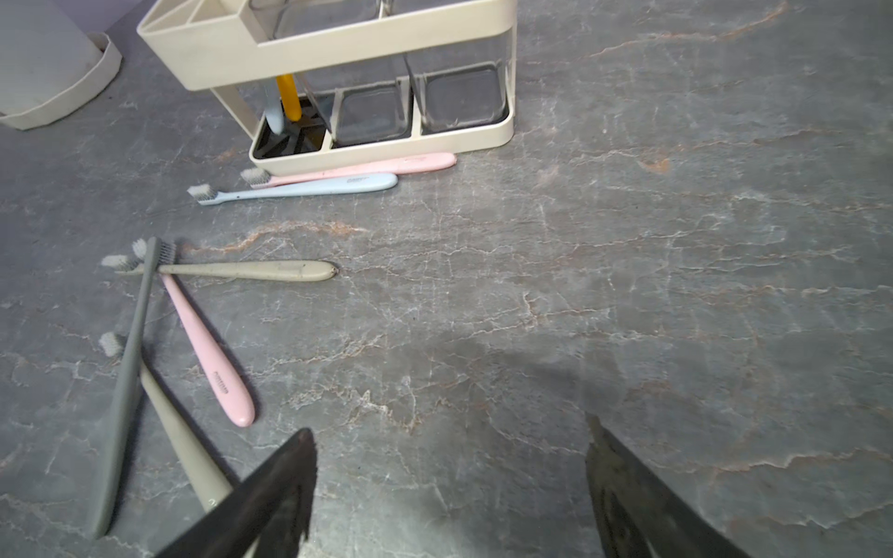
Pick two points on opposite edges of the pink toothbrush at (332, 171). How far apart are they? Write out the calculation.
Physical span ≈ 18.4 cm
Edges: (243, 179), (455, 162)
Apparent span = √((455 − 243)² + (179 − 162)²) = 213 px
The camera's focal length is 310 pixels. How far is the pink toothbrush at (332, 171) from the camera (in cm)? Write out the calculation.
Distance from the camera = focal length × physical span ÷ apparent span = 310 × 18.4 ÷ 213 = 26.8 cm
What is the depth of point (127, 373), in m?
0.21
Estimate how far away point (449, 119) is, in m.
0.25
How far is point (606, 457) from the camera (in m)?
0.09
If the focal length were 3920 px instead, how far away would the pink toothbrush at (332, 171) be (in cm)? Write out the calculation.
Distance from the camera = focal length × physical span ÷ apparent span = 3920 × 18.4 ÷ 213 = 338.6 cm
